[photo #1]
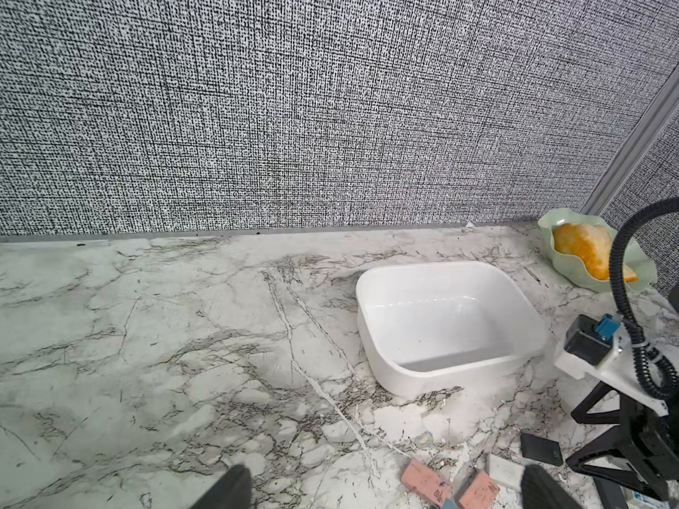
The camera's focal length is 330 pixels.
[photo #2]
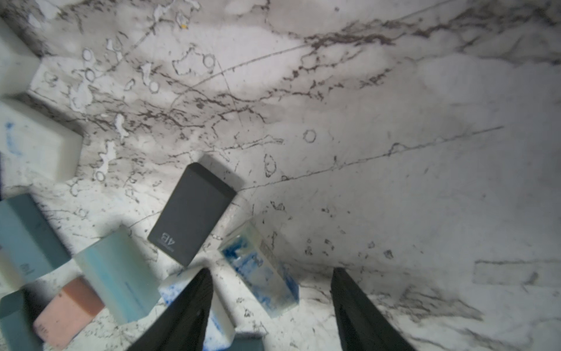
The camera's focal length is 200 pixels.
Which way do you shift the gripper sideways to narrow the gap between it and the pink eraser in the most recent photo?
left
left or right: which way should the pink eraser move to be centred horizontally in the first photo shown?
left
